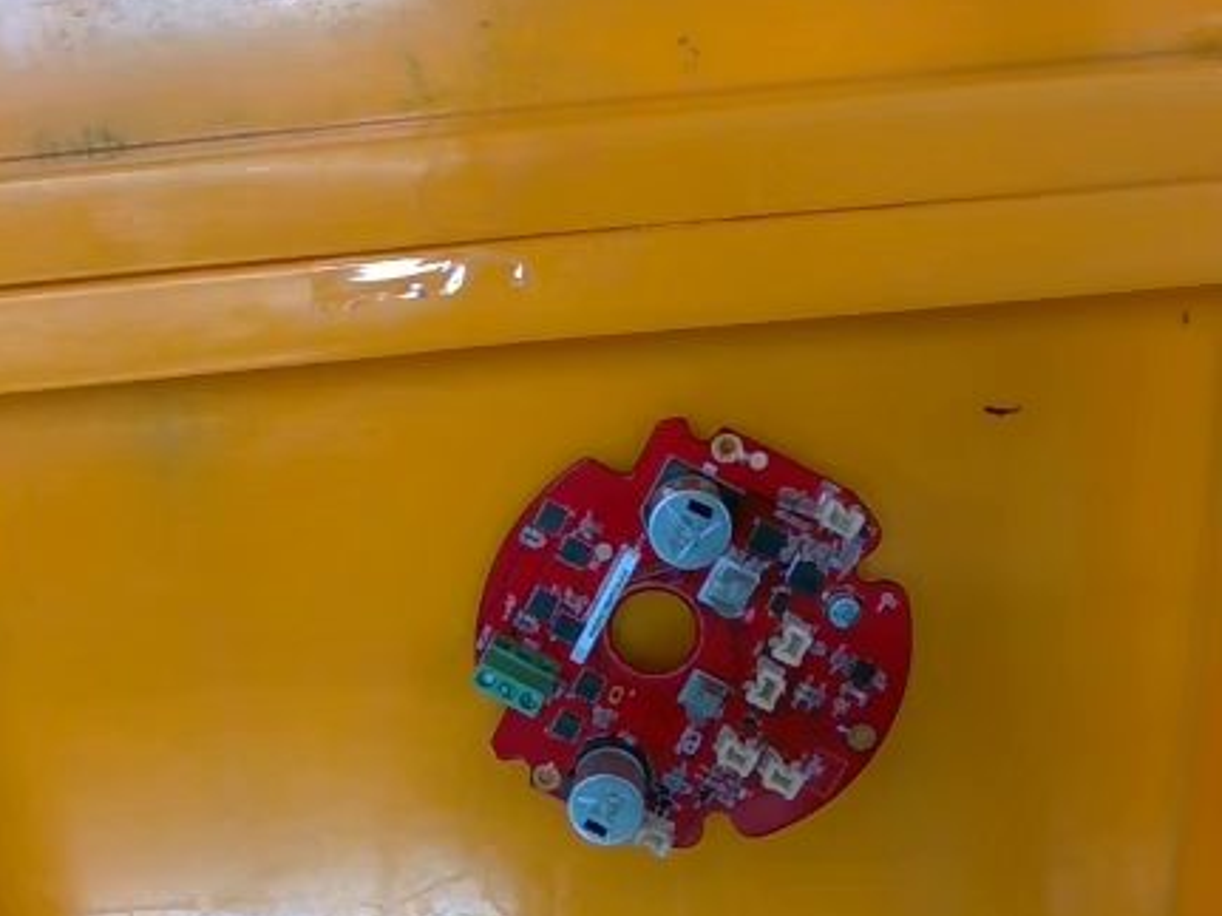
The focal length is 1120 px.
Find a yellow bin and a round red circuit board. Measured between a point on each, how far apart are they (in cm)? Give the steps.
Yellow bin: pixel (832, 21), depth ≈ 21.2 cm
Round red circuit board: pixel (789, 676), depth ≈ 23.5 cm
Offset across the image ≈ 12.9 cm
Depth offset = 23.5 − 21.2 = 2.3 cm
Distance = √(offset across the image² + depth offset²) = √(12.9² + 2.3²) = 13.1 cm
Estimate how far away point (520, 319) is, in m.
0.163
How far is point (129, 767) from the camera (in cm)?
25.8
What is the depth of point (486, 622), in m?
0.244
